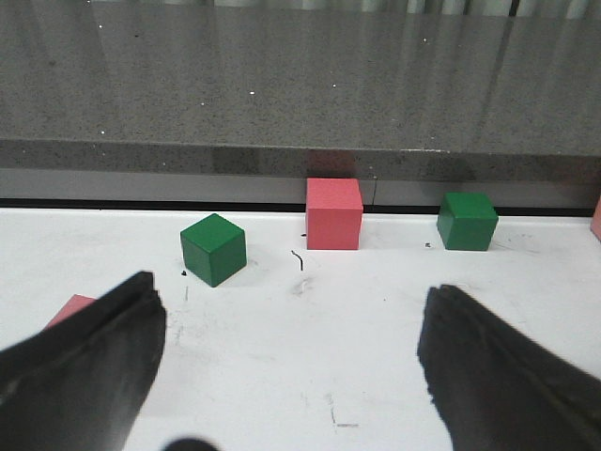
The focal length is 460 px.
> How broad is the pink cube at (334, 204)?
about 6.0 cm
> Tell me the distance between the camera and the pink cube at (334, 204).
about 50.0 cm
